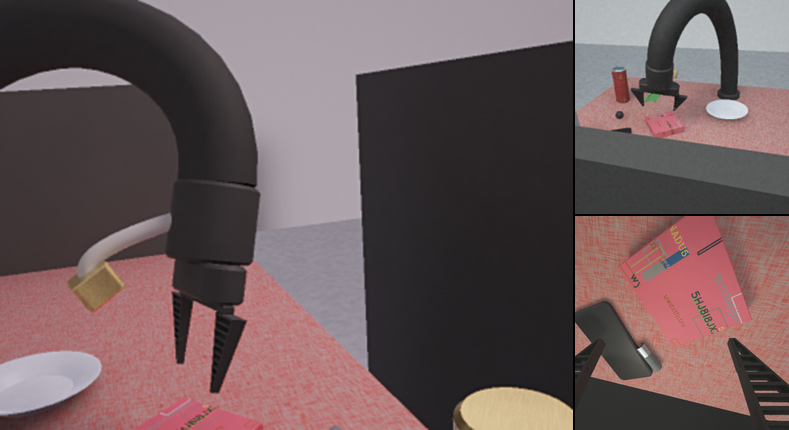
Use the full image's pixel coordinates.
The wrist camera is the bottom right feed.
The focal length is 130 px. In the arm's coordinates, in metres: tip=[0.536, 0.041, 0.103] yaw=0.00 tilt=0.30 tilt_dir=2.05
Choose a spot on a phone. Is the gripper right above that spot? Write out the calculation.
Phone: at (614, 339)
Spot straight below the gripper: (677, 309)
Gap right in the picture ≈ -0.095 m
Gap up in the picture ≈ -0.057 m
Picture right, in the arm's axes = (cos(yaw), sin(yaw)) = (cos(0.00), sin(0.00)) = (1.000, 0.000)
Picture up, in the arm's axes = (-sin(yaw), cos(yaw)) = (0.000, 1.000)
Move = gap right × picture right + gap up × picture up = -0.095 × (1.000, 0.000) + (-0.057) × (0.000, 1.000) = (-0.095, -0.057) m
Target = tip + move = (0.536, 0.041) + (-0.095, -0.057) = (0.441, -0.016) m
Length of the move = √((-0.095)² + (-0.057)²) = 0.111 m
Lined up (within 0.02 m)? 0.111 ≥ 0.02, so no
